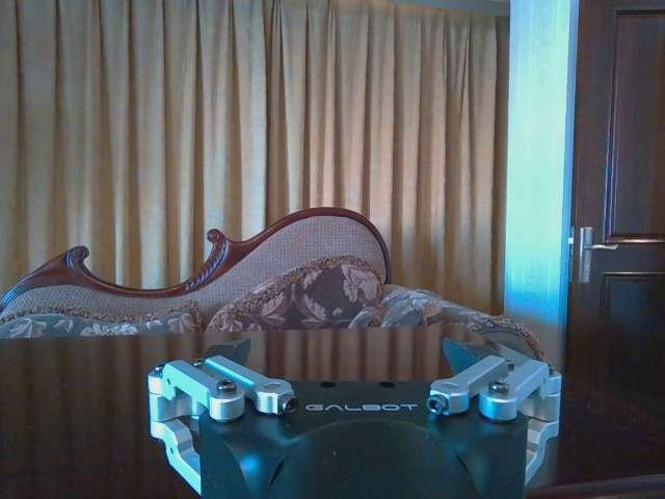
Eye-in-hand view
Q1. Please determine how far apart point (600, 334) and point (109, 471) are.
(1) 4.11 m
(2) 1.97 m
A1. 2

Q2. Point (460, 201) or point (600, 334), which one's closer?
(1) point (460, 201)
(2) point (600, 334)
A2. 2

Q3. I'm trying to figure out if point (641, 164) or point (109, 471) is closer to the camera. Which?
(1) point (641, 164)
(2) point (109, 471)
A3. 2

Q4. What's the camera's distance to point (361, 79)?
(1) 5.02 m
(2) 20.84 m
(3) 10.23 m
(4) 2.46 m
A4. 4

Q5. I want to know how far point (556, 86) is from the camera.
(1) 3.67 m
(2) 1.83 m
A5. 2

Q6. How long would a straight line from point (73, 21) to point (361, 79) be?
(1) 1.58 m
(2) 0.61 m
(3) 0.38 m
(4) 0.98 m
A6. 1

